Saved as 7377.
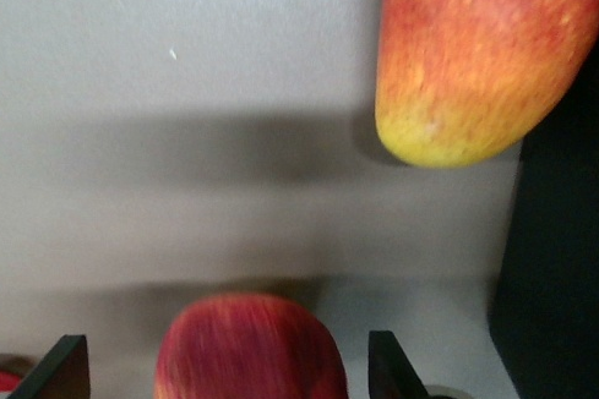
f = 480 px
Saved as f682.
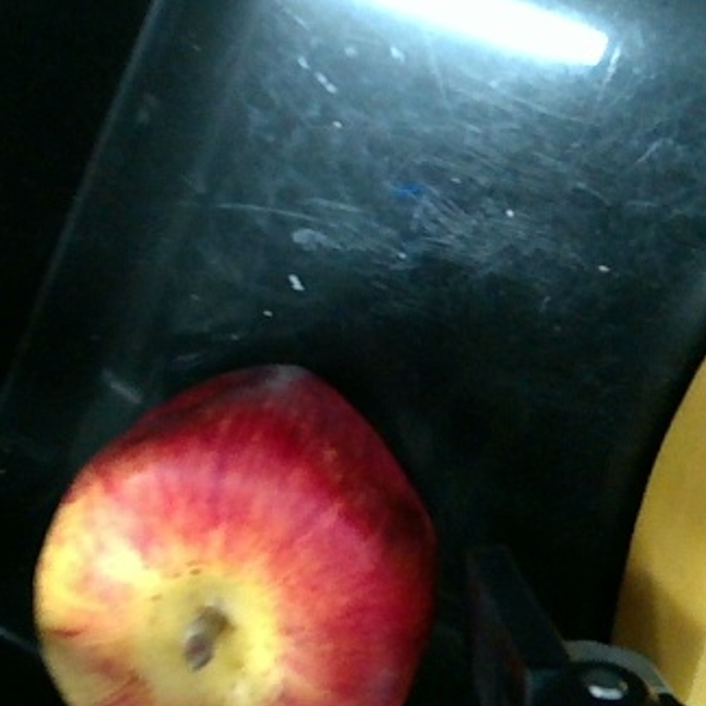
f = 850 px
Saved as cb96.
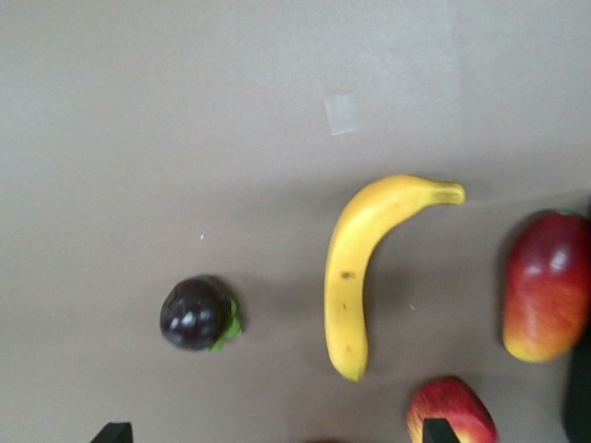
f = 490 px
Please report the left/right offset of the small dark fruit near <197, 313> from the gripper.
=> Just about 8.4 cm to the left.
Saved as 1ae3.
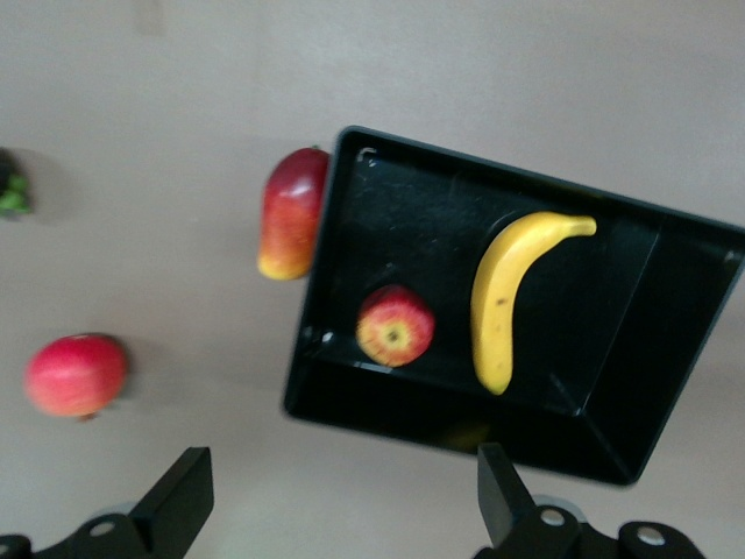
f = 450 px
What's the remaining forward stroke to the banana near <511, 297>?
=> 25.6 cm or so.
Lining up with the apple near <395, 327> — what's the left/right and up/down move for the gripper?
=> It needs 2.6 cm to the right and 0.4 cm up.
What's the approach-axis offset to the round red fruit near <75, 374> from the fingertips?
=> Around 24.3 cm to go.
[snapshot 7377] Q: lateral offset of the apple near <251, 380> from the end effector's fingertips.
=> For the apple near <251, 380>: 0.8 cm to the right.
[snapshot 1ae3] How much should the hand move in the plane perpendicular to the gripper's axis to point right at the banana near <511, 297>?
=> I'd say 13.5 cm to the right and 2.8 cm up.
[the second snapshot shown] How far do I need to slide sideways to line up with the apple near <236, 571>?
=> It's 0.4 cm to the right.
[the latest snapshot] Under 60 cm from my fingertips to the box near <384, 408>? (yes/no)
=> Yes.
